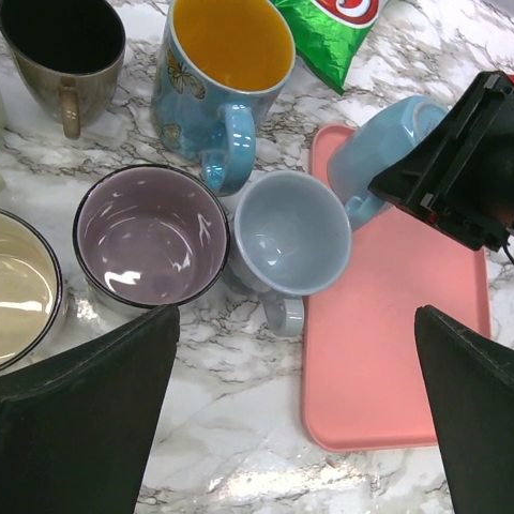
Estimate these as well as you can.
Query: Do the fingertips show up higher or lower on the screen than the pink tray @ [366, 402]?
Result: The fingertips are higher in the picture.
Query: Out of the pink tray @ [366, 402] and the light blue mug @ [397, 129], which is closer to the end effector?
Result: The light blue mug is closer.
